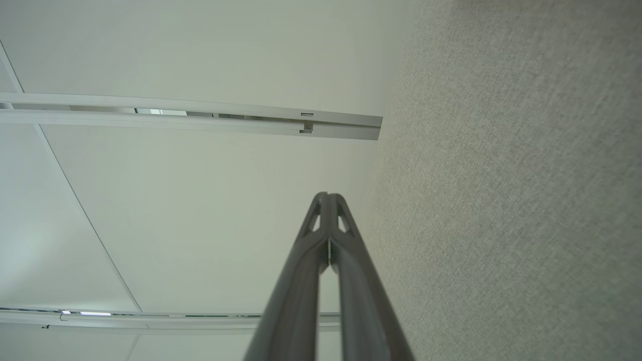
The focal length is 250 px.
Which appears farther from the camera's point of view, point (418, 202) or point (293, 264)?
point (418, 202)

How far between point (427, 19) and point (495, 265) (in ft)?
0.814

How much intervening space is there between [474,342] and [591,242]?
110 mm

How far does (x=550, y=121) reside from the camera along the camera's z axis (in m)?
0.123

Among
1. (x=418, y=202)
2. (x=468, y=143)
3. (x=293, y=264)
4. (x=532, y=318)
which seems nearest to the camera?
(x=293, y=264)

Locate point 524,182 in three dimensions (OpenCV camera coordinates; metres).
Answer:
(0.116, 0.002, 0.137)

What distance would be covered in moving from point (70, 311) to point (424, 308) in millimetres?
1404

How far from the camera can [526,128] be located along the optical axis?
137 mm

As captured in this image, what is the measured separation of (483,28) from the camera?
17.3cm

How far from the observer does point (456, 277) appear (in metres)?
0.191

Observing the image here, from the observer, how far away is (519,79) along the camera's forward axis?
142 millimetres

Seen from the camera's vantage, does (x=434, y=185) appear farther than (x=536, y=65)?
Yes

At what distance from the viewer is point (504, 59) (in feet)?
0.503

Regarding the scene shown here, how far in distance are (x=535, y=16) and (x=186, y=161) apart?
72.3 centimetres

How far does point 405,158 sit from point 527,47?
0.165m

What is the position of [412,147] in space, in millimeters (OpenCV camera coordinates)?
(102, -34, 272)

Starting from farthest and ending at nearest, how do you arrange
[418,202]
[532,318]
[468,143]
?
[418,202] → [468,143] → [532,318]

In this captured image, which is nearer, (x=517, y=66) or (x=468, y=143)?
(x=517, y=66)

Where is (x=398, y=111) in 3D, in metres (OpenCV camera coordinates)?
(0.103, -0.089, 0.323)

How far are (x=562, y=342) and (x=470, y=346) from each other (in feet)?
0.241

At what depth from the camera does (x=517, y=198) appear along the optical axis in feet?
0.463

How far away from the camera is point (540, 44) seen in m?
0.129

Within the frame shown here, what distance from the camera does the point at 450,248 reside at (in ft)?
0.649
